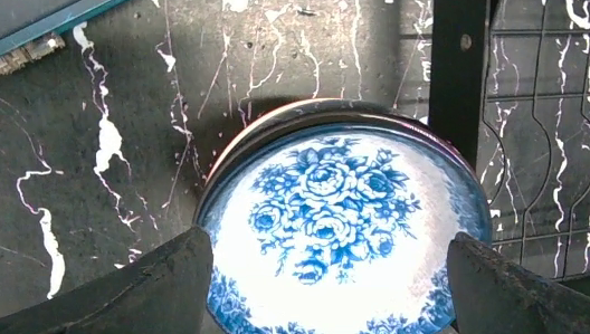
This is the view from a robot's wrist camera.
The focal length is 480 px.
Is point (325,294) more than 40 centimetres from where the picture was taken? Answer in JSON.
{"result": false}
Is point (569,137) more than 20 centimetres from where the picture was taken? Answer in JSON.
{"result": true}
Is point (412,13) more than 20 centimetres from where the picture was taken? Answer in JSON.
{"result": true}
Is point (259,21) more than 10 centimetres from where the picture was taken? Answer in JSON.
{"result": true}
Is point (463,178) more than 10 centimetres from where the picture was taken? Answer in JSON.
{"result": true}
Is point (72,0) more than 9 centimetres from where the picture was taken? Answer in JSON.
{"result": true}
